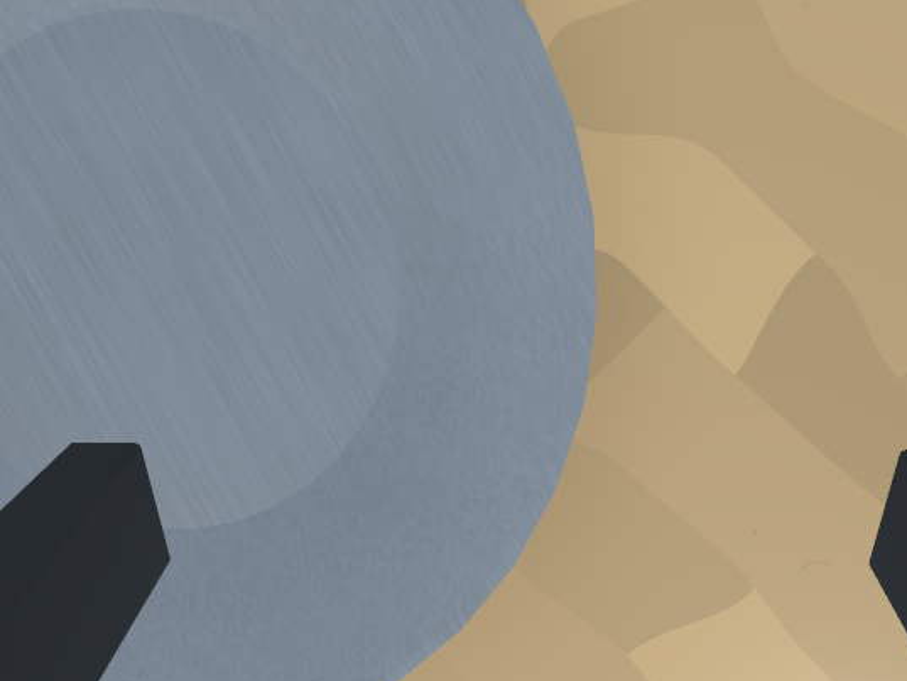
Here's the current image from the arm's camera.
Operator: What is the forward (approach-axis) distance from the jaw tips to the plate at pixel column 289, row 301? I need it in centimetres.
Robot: Around 9.3cm forward.
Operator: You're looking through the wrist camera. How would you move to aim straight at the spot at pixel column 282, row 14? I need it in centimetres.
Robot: Move 5.4cm left and 4.9cm up.
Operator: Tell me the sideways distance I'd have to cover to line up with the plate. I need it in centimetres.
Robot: Looks like 5.6cm left.
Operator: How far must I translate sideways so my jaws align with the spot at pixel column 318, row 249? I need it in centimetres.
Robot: From here, 4.9cm left.
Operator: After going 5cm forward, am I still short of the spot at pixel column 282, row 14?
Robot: Yes.
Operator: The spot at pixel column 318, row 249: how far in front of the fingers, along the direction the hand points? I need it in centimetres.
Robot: Roughly 9.6cm ahead of the tips.
